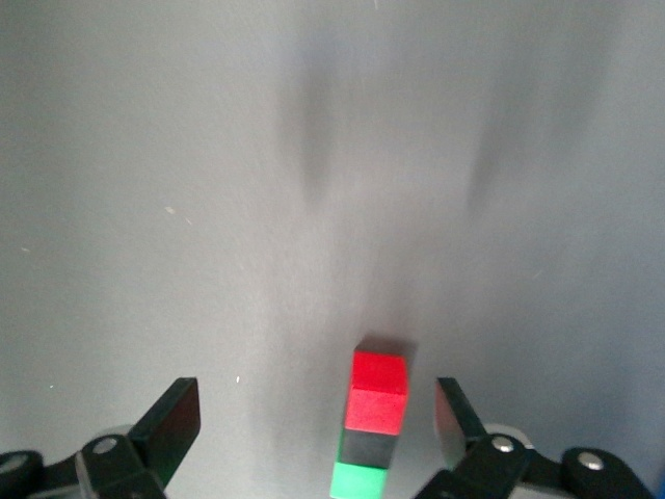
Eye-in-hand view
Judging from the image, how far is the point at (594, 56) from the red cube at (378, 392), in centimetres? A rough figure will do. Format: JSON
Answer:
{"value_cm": 21}
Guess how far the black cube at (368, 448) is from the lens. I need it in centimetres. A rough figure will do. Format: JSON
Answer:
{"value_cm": 26}
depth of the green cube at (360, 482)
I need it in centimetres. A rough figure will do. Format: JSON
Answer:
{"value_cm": 28}
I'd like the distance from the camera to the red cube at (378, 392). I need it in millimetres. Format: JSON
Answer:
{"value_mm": 239}
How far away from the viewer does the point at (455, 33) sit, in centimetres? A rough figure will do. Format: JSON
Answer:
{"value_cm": 20}
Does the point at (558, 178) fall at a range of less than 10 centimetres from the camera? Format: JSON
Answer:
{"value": false}
